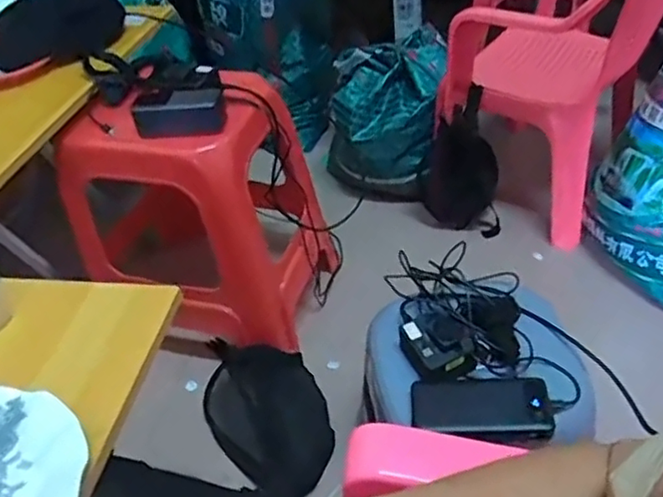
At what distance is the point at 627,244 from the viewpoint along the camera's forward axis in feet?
3.68

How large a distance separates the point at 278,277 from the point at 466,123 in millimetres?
515

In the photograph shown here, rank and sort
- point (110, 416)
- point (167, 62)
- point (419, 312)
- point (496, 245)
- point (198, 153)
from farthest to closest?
point (496, 245)
point (167, 62)
point (198, 153)
point (419, 312)
point (110, 416)

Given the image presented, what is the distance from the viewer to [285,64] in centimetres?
146.7

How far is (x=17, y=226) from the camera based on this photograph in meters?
1.37

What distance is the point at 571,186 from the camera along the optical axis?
47.19 inches

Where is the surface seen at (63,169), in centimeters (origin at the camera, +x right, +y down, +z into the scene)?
(-42.3, -12.4, 98.8)

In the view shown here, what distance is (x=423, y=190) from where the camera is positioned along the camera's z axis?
1.34 meters

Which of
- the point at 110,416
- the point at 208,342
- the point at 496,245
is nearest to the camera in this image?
the point at 110,416

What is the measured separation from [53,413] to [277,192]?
0.69 meters

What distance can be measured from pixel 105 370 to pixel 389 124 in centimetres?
89.8

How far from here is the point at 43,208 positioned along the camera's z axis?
1.37 meters

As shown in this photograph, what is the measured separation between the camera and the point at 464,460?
46.9 centimetres

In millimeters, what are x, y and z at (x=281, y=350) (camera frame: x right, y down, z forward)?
(-88, 181, 1090)

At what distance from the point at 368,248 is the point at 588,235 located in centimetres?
44.4

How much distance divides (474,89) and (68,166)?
2.426ft

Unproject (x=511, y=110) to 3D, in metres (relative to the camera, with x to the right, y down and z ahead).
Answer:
(0.350, -0.268, 1.182)

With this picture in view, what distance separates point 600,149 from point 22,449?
1339 mm

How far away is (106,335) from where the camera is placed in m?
0.59

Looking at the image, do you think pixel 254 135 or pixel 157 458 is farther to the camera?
pixel 157 458

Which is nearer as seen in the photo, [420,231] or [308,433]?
[308,433]

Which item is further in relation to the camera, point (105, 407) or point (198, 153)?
point (198, 153)

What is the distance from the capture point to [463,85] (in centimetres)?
117.5
